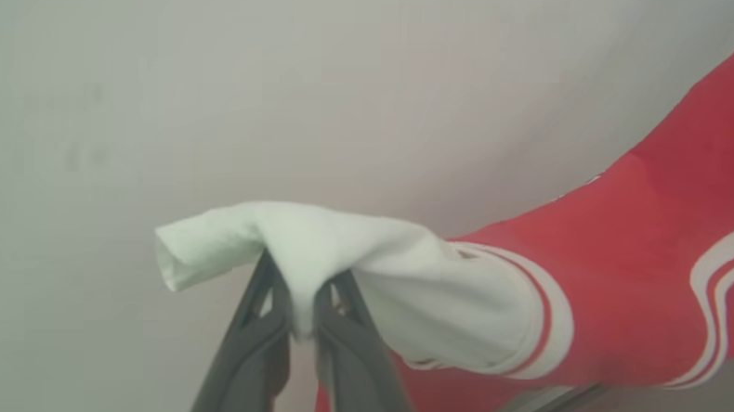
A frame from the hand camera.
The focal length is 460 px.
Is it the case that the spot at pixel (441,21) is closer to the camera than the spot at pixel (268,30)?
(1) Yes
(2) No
(2) No
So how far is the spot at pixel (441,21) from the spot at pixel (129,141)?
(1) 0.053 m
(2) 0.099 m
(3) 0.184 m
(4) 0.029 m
(3) 0.184 m
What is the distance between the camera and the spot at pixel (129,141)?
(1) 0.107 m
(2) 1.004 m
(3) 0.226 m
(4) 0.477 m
(3) 0.226 m
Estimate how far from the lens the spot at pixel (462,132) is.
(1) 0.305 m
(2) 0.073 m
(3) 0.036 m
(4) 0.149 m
(1) 0.305 m
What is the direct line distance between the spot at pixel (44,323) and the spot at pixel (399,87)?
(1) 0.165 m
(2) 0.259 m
(2) 0.259 m
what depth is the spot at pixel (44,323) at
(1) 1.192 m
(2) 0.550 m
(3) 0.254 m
(3) 0.254 m
